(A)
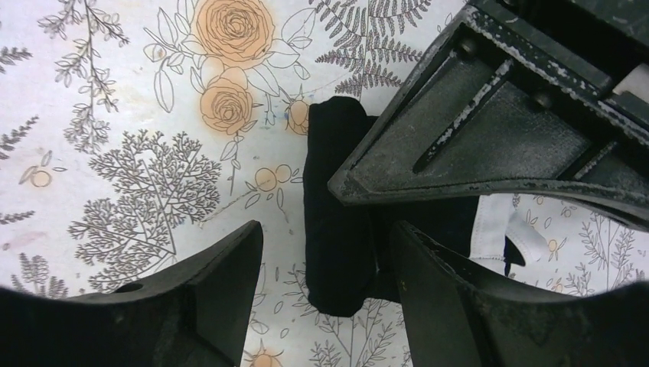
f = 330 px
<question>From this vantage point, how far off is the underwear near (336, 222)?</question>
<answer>5.8 inches</answer>
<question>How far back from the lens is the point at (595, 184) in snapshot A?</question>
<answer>3.9 inches</answer>
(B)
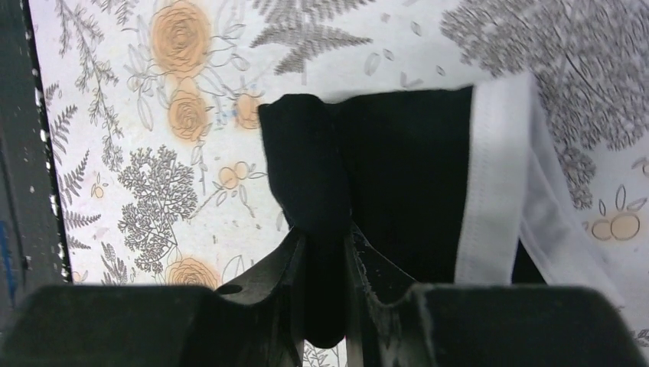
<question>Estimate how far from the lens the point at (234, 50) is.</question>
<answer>6.8 inches</answer>
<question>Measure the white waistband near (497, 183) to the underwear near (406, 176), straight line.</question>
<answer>1.6 inches</answer>
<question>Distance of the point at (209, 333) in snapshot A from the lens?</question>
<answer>3.4 inches</answer>
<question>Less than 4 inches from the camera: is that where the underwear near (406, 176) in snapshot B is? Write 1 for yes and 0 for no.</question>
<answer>0</answer>
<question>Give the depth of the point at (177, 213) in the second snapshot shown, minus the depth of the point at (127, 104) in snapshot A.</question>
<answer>1.7 inches</answer>
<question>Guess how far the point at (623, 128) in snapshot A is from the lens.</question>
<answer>3.6 inches</answer>
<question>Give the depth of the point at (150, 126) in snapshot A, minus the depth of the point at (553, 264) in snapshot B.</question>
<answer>1.0 inches</answer>
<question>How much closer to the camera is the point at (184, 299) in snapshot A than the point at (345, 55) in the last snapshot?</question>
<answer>3.2 inches</answer>
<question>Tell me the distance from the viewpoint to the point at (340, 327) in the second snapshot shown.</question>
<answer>5.1 inches</answer>
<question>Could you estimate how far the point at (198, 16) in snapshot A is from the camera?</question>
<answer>6.5 inches</answer>
